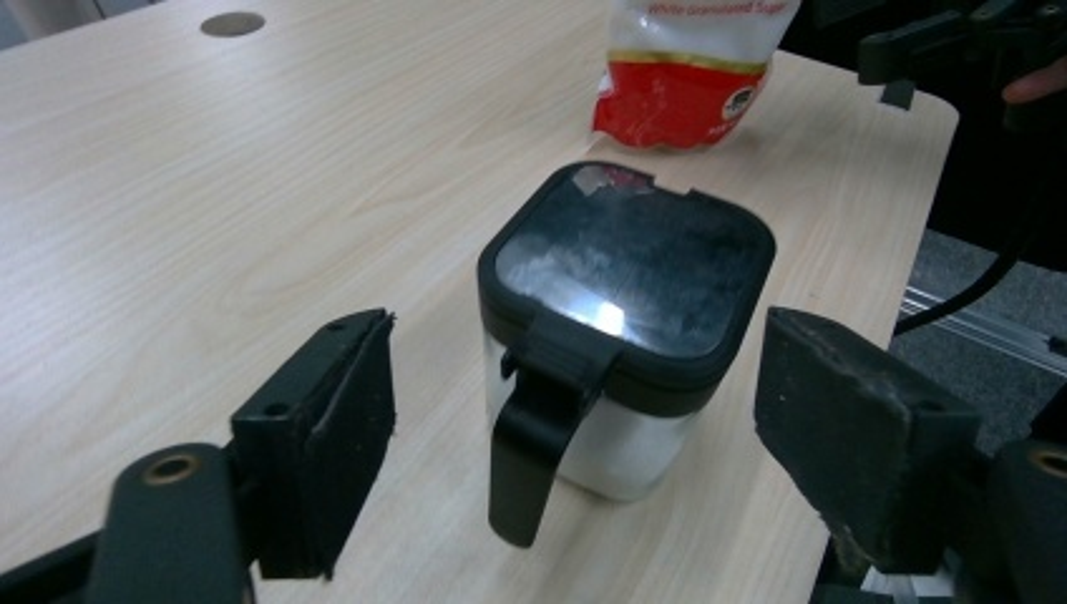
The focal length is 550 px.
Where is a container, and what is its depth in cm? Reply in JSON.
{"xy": [625, 268], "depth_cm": 15.1}
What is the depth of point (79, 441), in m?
0.203
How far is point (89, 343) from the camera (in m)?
0.231
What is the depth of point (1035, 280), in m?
1.089
